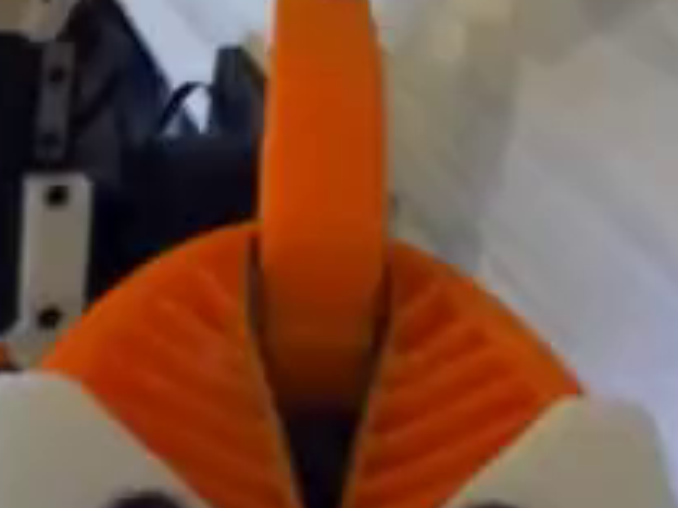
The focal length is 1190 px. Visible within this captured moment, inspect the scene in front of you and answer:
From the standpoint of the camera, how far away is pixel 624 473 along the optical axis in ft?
0.51

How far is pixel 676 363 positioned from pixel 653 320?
1.3 centimetres

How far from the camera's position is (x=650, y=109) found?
0.32 meters

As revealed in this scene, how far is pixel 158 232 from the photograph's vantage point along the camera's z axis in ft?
1.49

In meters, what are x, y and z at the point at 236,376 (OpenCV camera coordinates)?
(-0.015, 0.017, 0.171)

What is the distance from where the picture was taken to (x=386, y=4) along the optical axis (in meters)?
0.45

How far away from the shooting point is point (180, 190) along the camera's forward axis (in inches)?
18.22

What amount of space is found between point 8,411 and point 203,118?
1.553 feet

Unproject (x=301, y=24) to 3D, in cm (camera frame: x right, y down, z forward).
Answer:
(-0.6, -3.7, 19.1)

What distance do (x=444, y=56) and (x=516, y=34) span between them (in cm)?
4.4

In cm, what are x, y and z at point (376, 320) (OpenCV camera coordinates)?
(0.6, 1.0, 18.4)

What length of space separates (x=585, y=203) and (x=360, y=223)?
17.8cm

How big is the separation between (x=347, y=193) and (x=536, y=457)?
0.05 metres

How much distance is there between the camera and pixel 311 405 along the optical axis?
7.36 inches

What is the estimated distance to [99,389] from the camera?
0.544 feet

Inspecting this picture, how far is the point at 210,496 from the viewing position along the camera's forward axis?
156 mm

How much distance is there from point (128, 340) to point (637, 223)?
0.19 metres

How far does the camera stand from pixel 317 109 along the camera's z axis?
0.19m
